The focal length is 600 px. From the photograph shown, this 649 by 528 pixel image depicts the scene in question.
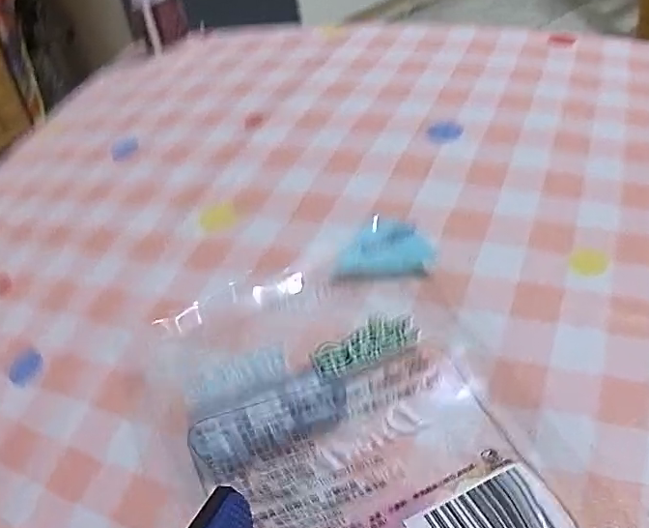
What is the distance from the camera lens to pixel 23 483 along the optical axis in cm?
15.9

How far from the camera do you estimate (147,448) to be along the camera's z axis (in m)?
0.159

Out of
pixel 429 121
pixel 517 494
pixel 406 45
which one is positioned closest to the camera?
pixel 517 494

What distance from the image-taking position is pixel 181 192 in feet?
0.817

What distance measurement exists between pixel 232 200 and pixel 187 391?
90 millimetres

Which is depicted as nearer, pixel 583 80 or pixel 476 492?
pixel 476 492

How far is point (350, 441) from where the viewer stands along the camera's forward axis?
147 millimetres

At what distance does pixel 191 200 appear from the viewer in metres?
0.242

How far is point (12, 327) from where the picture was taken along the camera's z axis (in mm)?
214

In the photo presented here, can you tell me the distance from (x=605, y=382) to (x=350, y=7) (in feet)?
4.424

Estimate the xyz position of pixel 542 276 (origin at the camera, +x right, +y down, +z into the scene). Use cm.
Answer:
(6.6, 0.3, 17.4)

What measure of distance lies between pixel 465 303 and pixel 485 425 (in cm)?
4.3

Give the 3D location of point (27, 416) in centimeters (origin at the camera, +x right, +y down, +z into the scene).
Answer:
(-10.2, 4.6, 17.8)

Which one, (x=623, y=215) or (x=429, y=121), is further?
(x=429, y=121)

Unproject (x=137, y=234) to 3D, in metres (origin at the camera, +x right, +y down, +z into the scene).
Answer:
(-0.076, -0.013, 0.235)

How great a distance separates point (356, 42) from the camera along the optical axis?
332 mm

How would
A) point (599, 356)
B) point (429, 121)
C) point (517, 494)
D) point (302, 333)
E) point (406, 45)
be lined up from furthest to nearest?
1. point (406, 45)
2. point (429, 121)
3. point (302, 333)
4. point (599, 356)
5. point (517, 494)

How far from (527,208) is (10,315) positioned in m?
0.203

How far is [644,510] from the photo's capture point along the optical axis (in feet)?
0.374

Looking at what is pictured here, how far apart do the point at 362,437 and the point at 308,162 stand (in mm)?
131

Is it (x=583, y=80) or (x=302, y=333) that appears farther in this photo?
(x=583, y=80)

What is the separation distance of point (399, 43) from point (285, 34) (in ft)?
0.270

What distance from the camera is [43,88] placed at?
4.108 ft
